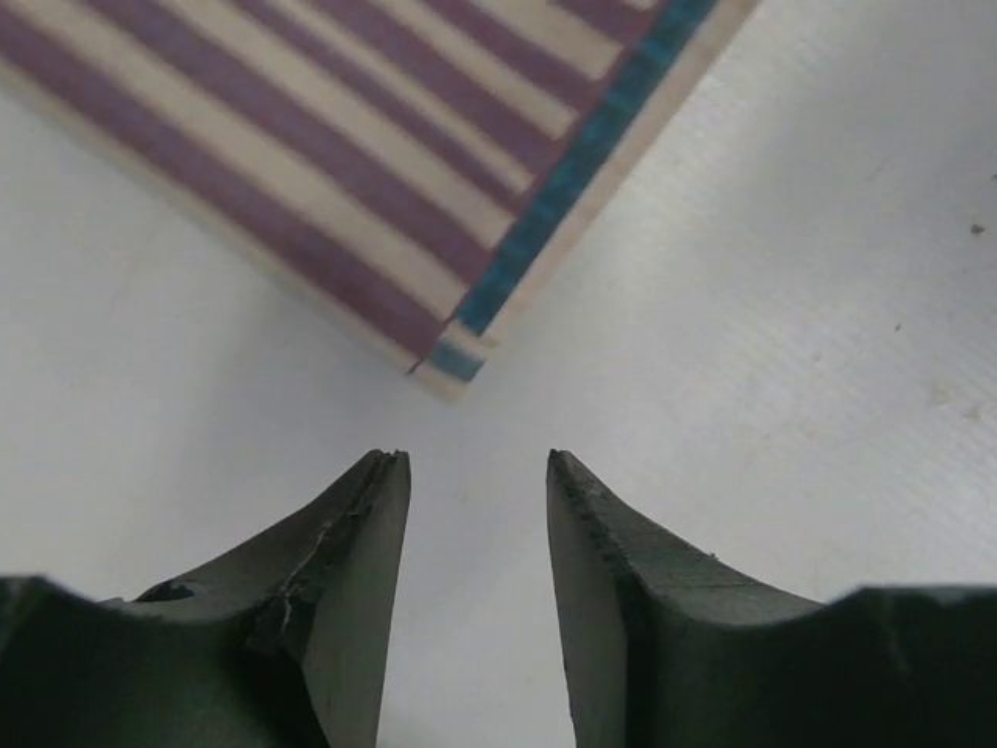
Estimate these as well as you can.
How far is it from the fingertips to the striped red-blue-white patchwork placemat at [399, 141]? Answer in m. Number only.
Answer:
0.115
